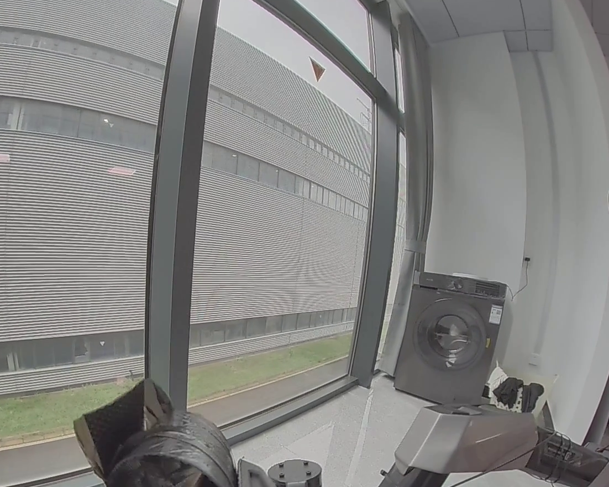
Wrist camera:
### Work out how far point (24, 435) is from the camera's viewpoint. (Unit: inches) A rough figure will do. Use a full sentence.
From where the picture was taken, point (24, 435) is about 16 in away.

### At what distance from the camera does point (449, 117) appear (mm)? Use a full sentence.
Seen from the camera, point (449, 117) lies at a depth of 2344 mm.

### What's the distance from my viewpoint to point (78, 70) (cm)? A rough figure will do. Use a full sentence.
In camera coordinates, point (78, 70) has a depth of 61 cm.

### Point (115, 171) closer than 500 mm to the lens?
no

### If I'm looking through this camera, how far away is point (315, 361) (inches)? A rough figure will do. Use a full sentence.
Measured from the camera, point (315, 361) is 61 in away.

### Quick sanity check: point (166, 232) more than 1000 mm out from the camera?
no

